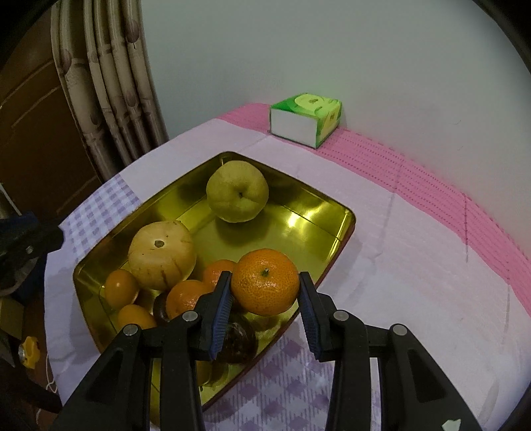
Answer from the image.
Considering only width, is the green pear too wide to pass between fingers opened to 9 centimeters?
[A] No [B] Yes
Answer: A
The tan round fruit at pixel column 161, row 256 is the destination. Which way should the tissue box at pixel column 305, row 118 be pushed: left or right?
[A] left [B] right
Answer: A
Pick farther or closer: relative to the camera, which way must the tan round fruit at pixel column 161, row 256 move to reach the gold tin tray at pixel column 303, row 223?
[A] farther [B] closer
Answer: A
